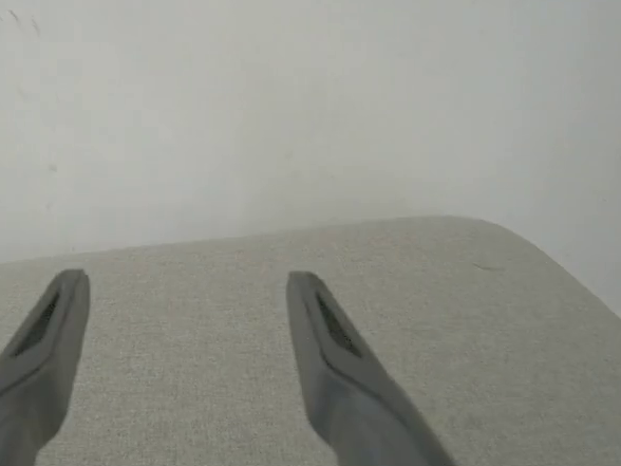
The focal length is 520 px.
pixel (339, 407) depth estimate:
8.4 cm
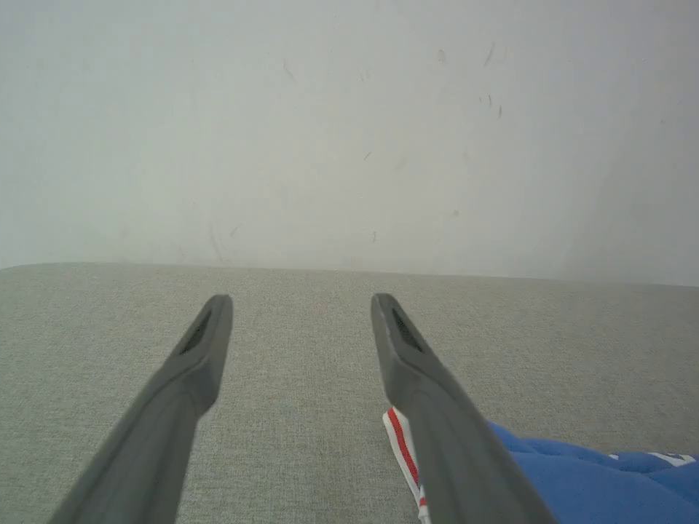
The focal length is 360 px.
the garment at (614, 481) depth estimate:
21.5 cm
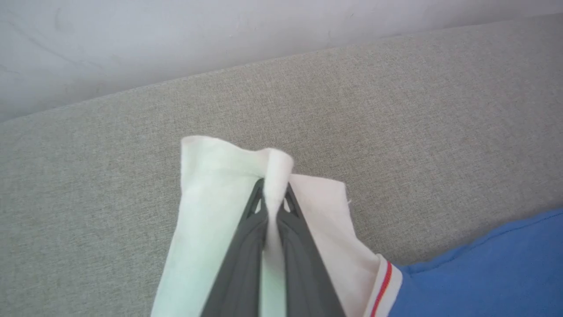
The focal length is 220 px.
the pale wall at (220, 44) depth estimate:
31.1 cm
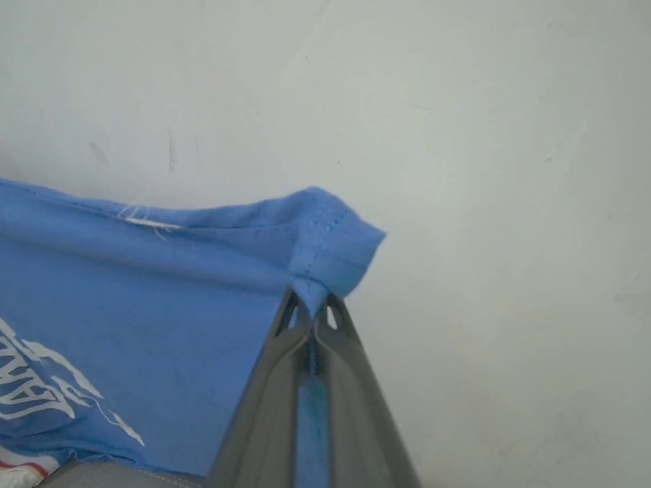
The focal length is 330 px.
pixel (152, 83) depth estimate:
22.9 cm
